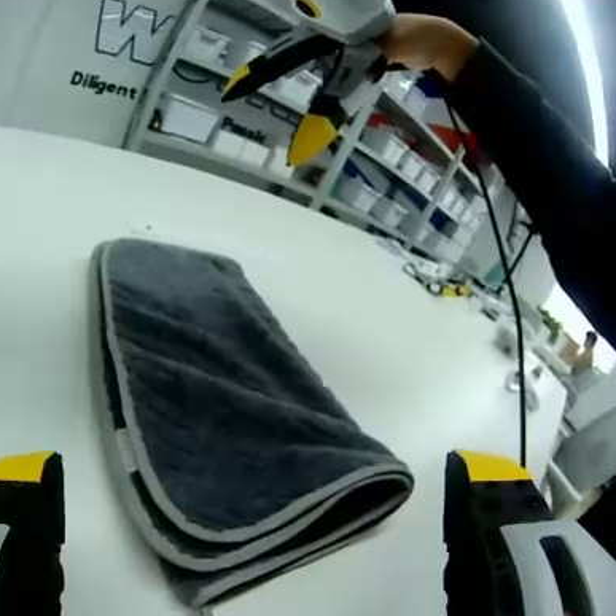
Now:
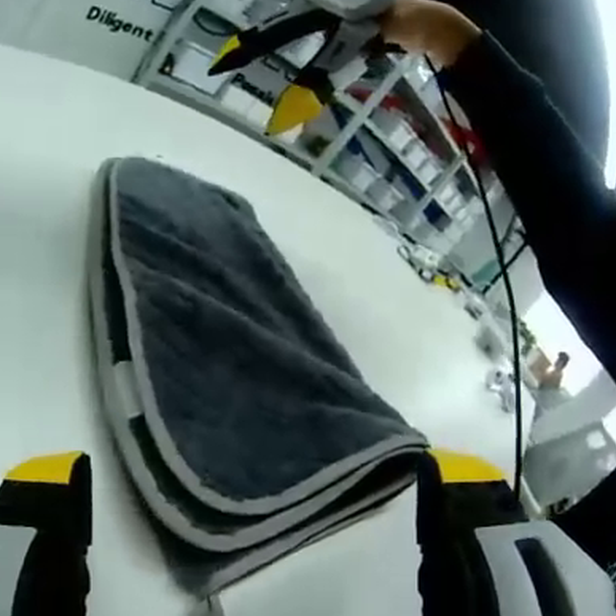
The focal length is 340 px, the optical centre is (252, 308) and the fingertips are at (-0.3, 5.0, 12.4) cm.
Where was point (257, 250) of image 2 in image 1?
[240, 311]
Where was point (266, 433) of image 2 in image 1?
[242, 475]
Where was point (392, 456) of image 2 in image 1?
[360, 485]
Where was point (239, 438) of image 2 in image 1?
[218, 481]
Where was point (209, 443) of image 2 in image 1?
[193, 487]
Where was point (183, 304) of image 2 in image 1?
[166, 378]
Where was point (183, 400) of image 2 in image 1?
[171, 455]
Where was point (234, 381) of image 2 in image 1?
[215, 435]
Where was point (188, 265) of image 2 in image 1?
[173, 338]
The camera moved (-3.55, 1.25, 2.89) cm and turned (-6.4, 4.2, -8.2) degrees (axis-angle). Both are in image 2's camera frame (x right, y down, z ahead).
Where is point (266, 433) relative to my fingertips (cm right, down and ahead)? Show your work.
Same point in image 1: (242, 475)
Lens distortion: large, but it mostly cancels out here
Without the rotation = (242, 475) rotated by (6.4, -4.2, 8.2) degrees = (198, 427)
Parallax in x = 198 - 266 = -68 px
Pixels from centre = 198 - 252 = -54 px
Depth = (focal length · move right - pixels from centre · move ahead) / parallax = (340 · (-3.55) - (-54) · 2.89) / (-68) = (-1207 - (-156.06)) / (-68) = -1050.94 / (-68) = 15.5 cm
Right of the camera ≈ 0.7 cm
Down from the camera ≈ 6.0 cm
Offset = (right, down, depth) - fingertips = (0.7, 6.0, 15.5) - (-0.3, 5.0, 12.4) = (1.0, 1.0, 3.1) cm
Between the fingers? no
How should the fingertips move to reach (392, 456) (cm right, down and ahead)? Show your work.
Same point in image 1: (360, 485)
Lens distortion: too large to triangulate
Depth by eye ≈ 14.9 cm
Right of the camera ≈ 7.0 cm
Down from the camera ≈ 7.4 cm
Offset = (right, down, depth) - fingertips = (7.0, 7.4, 14.9) - (-0.3, 5.0, 12.4) = (7.3, 2.4, 2.5) cm
Between the fingers? no
